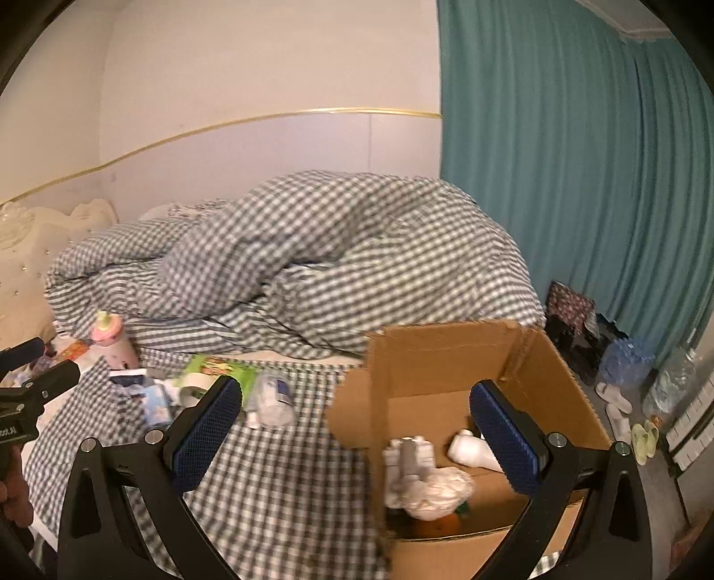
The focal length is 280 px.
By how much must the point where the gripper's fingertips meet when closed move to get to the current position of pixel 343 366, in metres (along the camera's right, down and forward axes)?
(-0.027, 0.091, 0.383)

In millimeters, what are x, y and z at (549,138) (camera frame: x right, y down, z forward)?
(1083, -904, 1068)

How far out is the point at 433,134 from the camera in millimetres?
1080

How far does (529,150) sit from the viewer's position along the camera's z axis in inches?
44.06

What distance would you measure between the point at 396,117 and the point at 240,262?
1.039 m

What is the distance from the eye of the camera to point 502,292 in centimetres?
47.6

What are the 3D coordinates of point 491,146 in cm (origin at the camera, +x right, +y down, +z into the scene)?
(68.4, -78.1, 112.9)

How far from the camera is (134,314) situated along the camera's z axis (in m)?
0.500

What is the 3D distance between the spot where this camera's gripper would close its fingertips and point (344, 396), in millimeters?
161

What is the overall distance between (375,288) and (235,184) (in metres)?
1.122

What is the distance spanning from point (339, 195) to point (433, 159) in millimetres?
909

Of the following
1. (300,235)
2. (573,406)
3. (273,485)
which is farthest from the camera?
(300,235)

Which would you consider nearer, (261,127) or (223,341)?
(223,341)

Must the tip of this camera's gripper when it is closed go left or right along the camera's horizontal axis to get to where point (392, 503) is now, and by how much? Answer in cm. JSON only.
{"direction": "right", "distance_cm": 4.0}

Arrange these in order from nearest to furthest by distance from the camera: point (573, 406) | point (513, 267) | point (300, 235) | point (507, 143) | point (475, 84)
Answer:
1. point (573, 406)
2. point (300, 235)
3. point (513, 267)
4. point (475, 84)
5. point (507, 143)

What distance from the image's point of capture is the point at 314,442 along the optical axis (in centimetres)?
37.0

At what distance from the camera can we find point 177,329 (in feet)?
1.720

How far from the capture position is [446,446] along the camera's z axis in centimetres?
34.9

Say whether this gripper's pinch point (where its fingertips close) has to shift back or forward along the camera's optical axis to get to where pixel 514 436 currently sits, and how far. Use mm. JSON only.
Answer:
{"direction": "back", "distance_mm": 59}

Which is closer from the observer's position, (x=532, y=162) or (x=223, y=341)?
(x=223, y=341)

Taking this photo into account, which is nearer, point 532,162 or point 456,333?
point 456,333

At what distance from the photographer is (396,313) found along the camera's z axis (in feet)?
1.537

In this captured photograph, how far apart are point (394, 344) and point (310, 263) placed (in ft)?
0.720

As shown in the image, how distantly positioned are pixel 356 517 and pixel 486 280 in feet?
1.477

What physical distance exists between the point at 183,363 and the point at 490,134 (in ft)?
5.093

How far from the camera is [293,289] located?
1.565ft

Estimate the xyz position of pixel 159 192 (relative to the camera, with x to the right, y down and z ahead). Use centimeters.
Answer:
(-112.9, -60.9, 118.9)
